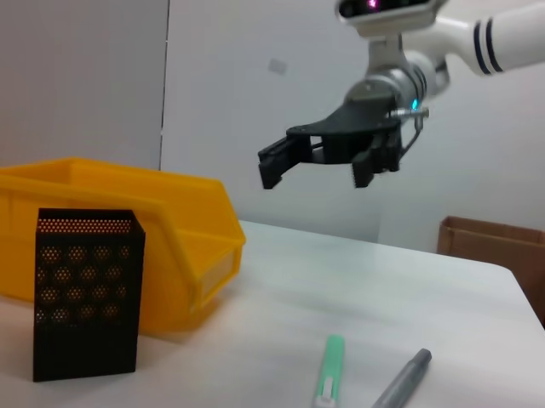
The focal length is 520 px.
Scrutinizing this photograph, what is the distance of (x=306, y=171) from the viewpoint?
2.890 ft

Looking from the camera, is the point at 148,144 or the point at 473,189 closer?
the point at 148,144

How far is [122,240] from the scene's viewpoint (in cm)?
36.7

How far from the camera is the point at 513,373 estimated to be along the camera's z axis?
0.456 meters

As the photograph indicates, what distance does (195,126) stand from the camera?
0.915 meters

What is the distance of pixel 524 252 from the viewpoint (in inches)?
94.20

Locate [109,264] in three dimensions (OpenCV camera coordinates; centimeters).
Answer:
(-11.1, 4.1, 36.8)

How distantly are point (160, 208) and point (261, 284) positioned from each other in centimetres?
22.0

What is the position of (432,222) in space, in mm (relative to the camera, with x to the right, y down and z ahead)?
(875, 83, 2756)

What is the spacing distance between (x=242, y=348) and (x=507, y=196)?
8.424 feet

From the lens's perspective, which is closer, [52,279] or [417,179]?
[52,279]

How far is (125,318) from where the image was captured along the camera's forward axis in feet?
1.252

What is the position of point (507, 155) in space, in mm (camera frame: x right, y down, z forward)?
(1211, -260, 2638)

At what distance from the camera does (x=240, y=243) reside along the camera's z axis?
54.3 centimetres

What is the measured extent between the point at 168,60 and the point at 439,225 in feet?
7.125

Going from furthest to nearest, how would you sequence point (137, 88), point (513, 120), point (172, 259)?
point (513, 120) → point (137, 88) → point (172, 259)

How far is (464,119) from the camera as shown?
2.633m

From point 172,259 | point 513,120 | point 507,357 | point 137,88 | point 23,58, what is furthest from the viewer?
point 513,120

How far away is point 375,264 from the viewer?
72.2cm

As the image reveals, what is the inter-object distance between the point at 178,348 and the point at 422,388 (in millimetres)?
201

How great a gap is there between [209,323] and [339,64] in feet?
1.696

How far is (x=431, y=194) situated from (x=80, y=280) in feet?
8.432

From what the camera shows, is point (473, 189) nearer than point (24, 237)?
No
